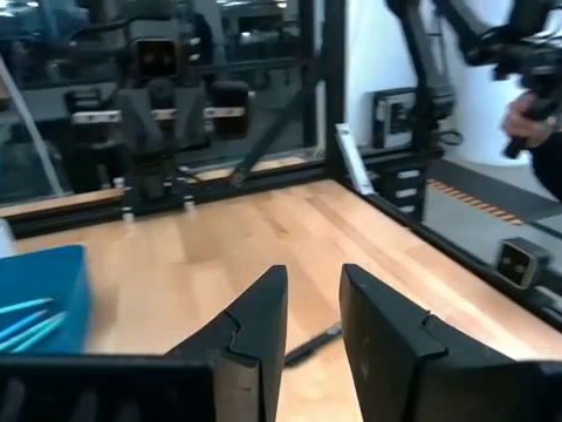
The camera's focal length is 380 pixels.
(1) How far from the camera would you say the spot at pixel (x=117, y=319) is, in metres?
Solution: 0.431m.
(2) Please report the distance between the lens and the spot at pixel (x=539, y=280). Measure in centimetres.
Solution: 40.5cm.
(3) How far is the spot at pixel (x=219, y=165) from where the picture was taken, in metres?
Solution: 0.930m.
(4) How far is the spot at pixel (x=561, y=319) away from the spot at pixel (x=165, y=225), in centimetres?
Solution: 55.8cm.
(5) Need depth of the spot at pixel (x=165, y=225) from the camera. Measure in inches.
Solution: 25.5in.
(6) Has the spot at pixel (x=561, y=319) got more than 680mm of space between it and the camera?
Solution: No.
